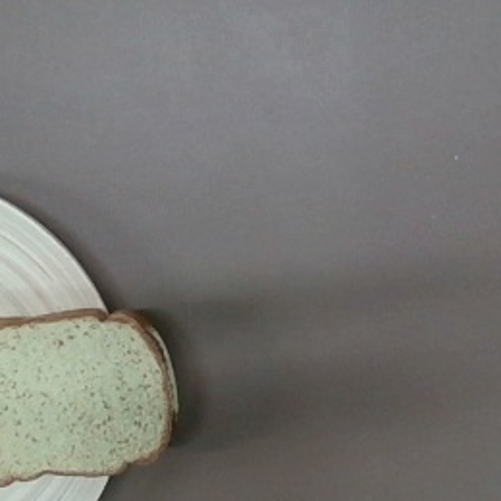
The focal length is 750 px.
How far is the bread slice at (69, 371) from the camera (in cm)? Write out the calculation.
True size ≈ 10.9 cm
Edge pixels: (64, 313), (79, 474)
Size in pixels = sqrt((79 - 64)^2 + (474 - 313)^2) = 162 px
Distance = focal length * true size / size in pixels = 750 * 10.9 / 162 = 50.5 cm
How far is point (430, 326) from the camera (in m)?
0.53
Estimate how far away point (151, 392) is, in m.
0.47
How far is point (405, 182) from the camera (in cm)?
51.4
